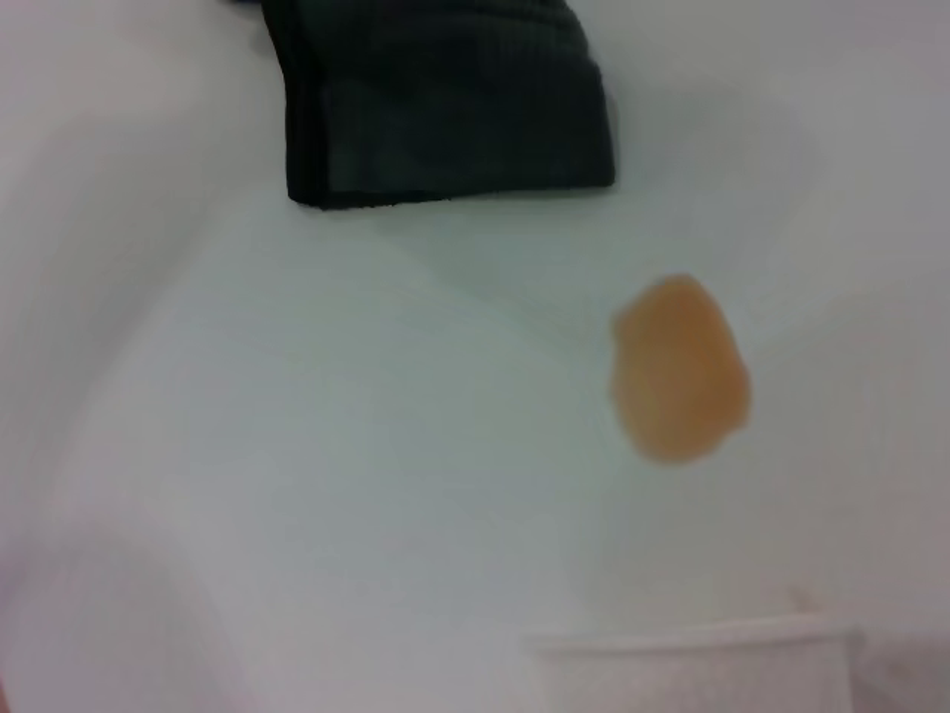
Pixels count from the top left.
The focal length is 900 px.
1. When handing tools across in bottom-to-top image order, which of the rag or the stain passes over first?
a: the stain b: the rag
a
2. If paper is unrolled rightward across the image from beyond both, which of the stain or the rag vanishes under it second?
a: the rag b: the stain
b
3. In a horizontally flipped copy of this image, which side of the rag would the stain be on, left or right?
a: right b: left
b
